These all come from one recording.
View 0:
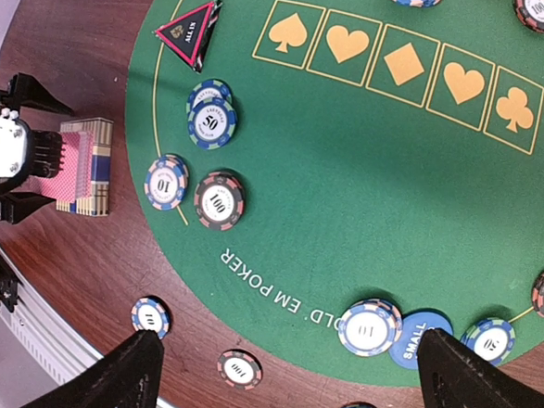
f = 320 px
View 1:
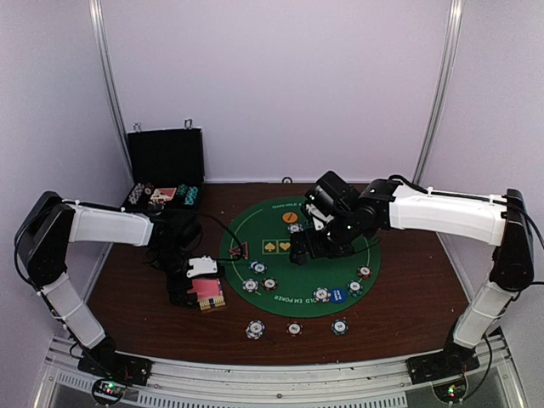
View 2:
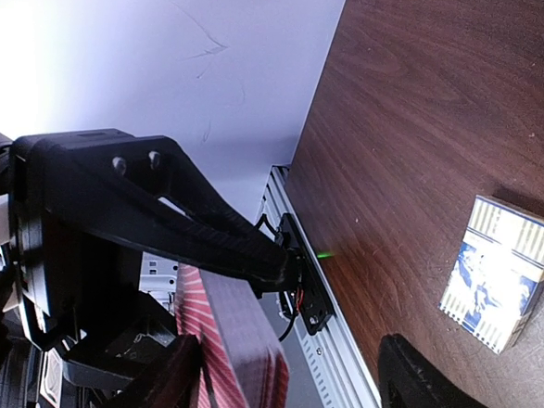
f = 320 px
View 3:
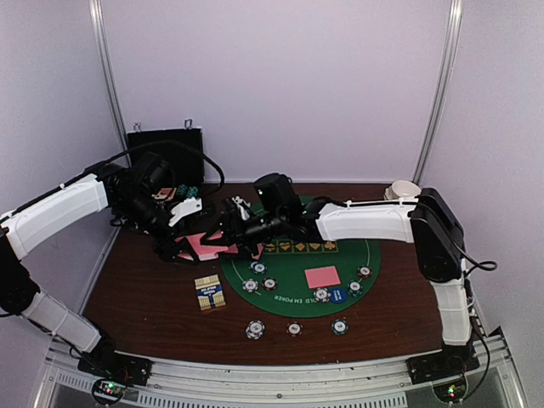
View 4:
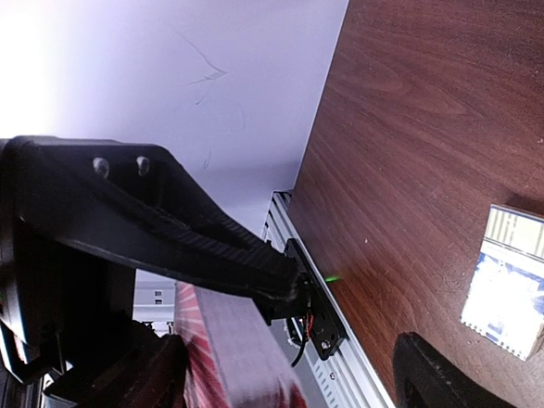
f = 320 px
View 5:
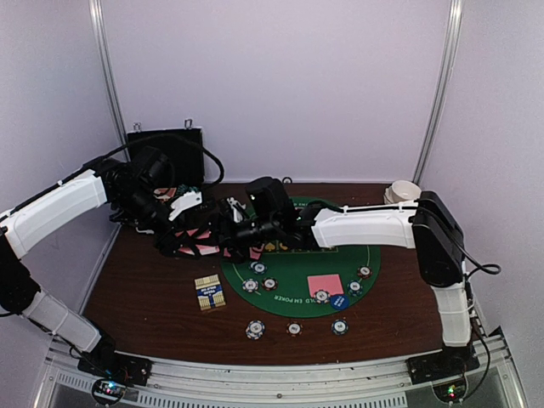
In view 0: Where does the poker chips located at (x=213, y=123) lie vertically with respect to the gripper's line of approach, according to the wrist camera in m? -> 0.038 meters up
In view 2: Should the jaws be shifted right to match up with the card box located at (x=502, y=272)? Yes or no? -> Yes
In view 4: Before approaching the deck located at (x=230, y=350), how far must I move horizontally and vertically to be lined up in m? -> 0.012 meters to the left, 0.037 meters up
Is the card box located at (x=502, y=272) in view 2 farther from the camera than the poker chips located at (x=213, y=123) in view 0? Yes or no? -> No
